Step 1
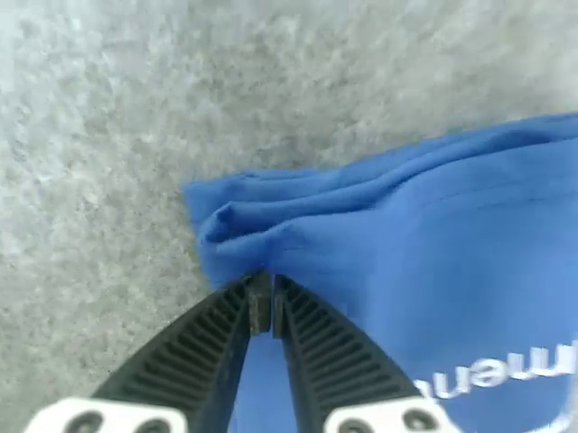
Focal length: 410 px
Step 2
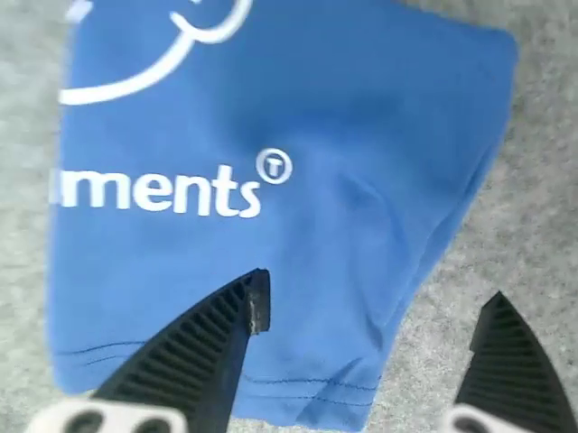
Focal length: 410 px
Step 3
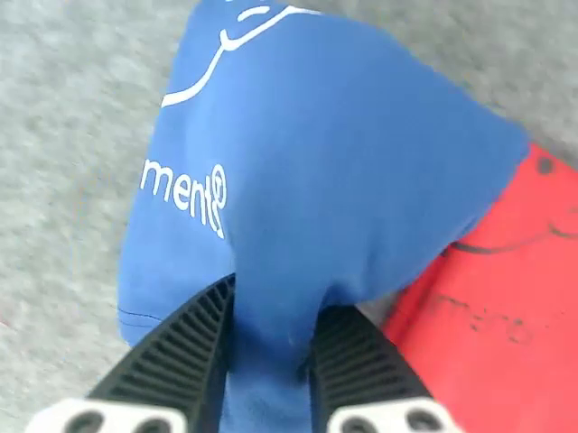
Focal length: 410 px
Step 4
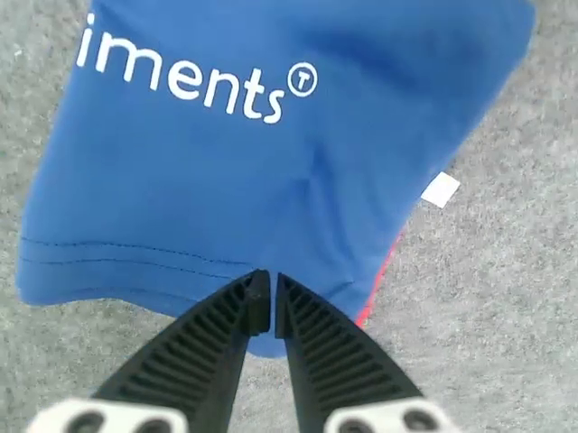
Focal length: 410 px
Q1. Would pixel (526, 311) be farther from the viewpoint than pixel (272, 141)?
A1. yes

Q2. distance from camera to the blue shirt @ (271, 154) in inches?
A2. 6.4

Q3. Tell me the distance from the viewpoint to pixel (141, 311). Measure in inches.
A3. 8.4

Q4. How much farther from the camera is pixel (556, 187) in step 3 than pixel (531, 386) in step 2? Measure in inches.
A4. 4.3

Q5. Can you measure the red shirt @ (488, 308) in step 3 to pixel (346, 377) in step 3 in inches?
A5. 5.4

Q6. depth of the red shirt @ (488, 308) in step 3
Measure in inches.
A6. 7.8

